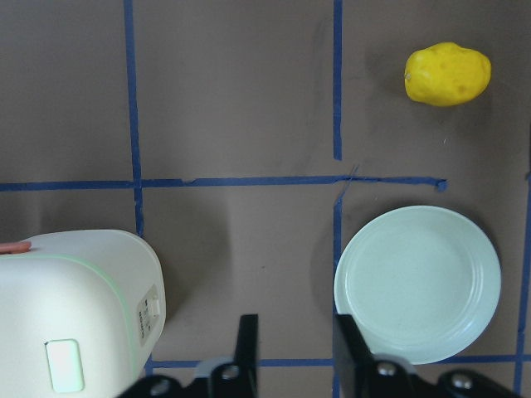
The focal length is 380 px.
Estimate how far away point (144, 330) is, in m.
0.377
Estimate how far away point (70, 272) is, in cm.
31.3
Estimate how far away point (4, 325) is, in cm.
30.0
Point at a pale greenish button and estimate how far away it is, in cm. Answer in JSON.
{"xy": [65, 365], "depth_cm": 30.3}
